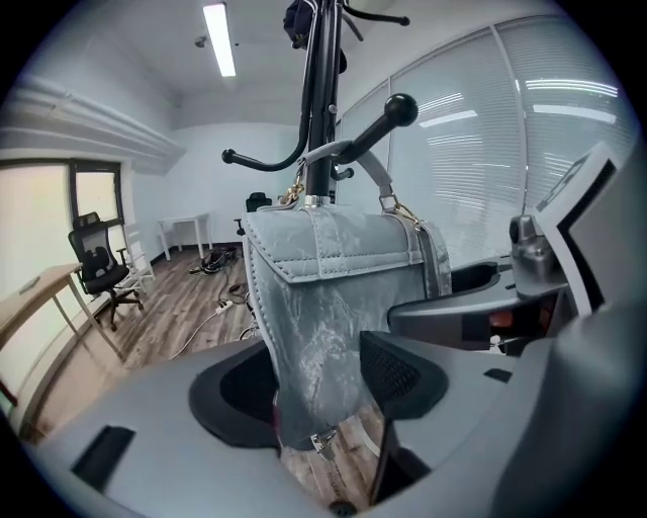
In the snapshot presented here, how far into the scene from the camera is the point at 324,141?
15.5 cm

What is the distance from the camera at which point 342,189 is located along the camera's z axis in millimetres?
2144

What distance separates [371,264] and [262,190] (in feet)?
10.063

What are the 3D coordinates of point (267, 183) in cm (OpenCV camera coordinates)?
(-103.4, -141.1, 262.0)

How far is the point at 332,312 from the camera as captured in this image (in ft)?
0.307

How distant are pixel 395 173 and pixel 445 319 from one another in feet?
4.908

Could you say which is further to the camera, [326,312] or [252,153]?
[252,153]

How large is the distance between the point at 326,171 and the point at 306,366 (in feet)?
0.663

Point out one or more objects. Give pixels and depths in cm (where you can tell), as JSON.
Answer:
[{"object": "black rack", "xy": [320, 90]}, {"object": "bag", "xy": [334, 293], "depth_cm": 10.4}]

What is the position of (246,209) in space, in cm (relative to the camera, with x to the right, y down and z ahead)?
(-144.8, -92.4, 266.1)

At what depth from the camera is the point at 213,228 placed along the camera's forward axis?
100.49 inches

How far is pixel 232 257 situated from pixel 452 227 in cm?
279.6

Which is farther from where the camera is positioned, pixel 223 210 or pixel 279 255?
pixel 223 210

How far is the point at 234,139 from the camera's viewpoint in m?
2.130

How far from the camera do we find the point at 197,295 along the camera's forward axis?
4.544 feet

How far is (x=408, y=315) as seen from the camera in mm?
92

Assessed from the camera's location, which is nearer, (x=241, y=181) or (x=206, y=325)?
(x=206, y=325)

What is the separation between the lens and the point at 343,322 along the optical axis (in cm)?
9.5
